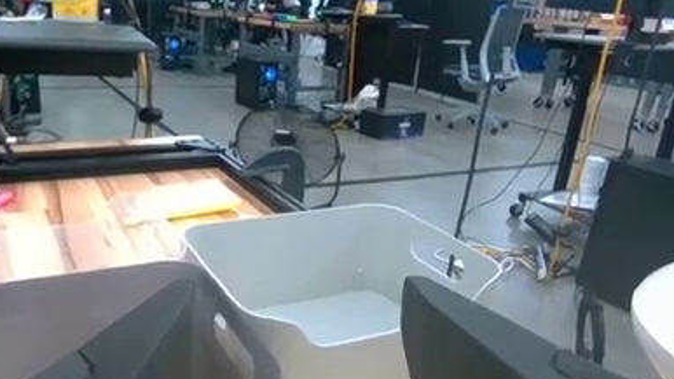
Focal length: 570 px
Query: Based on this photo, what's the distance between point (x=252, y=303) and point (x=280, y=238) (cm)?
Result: 5.8 cm
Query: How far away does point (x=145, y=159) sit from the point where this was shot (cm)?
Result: 77.5 cm
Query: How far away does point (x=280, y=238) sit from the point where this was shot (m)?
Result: 0.450 m
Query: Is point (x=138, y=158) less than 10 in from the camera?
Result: No
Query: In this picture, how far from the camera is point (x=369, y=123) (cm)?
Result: 504.2 cm
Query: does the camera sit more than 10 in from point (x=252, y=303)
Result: Yes
